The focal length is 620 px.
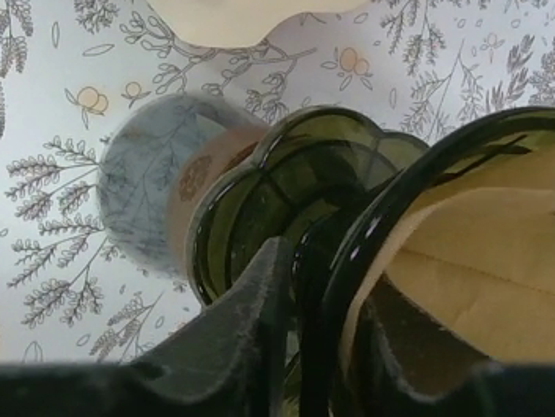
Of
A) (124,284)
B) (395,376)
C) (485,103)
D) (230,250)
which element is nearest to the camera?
(395,376)

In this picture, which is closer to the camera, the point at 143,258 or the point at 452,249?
the point at 452,249

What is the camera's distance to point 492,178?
126 mm

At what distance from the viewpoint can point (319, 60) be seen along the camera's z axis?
0.330 metres

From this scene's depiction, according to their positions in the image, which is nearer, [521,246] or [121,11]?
[521,246]

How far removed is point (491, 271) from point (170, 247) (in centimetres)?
18.8

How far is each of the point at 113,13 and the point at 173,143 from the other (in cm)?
6.5

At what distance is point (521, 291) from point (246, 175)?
0.083 metres

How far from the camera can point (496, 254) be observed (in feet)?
0.511

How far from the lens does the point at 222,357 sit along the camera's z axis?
83mm

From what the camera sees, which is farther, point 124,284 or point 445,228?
point 124,284

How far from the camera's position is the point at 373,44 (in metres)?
0.344

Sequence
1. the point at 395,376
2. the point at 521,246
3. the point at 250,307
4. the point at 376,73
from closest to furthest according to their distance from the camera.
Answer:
the point at 395,376, the point at 250,307, the point at 521,246, the point at 376,73

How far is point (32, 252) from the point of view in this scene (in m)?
0.282

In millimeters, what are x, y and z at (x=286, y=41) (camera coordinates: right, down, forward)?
(5, -87, 319)

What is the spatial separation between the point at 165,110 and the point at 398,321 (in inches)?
8.82

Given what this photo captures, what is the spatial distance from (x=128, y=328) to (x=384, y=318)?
23.6 cm

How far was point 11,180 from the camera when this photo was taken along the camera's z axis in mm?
272

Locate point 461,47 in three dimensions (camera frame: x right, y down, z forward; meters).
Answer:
(0.116, -0.101, 0.376)

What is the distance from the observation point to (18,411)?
0.034 m

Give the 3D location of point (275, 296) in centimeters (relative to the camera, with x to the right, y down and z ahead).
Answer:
(0.0, 1.6, 11.6)

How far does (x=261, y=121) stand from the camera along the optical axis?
0.321m

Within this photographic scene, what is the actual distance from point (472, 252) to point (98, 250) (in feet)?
0.632
